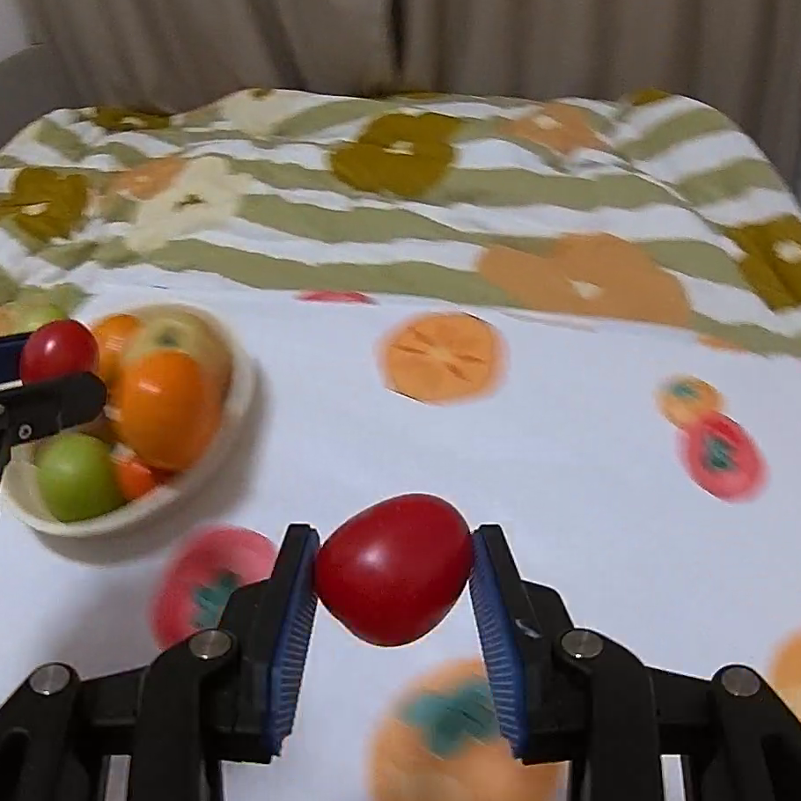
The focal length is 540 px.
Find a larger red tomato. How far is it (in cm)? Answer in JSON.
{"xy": [394, 567], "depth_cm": 10.3}
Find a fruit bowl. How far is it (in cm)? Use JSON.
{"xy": [23, 500], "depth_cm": 29.0}
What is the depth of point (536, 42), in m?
1.03
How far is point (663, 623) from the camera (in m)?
0.23
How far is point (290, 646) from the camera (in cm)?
8.1
